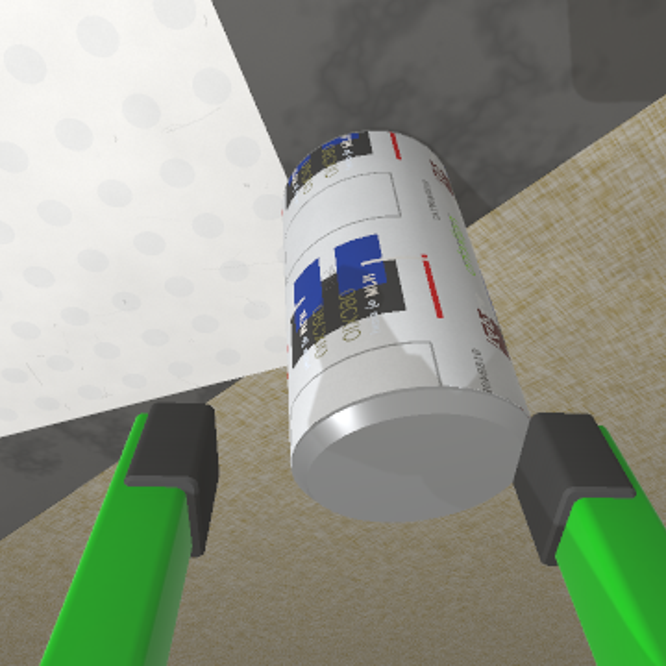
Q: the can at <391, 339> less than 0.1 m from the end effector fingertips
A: yes
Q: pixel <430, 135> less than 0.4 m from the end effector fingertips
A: yes
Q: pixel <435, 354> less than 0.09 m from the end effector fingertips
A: yes
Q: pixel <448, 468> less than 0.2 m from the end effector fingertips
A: yes
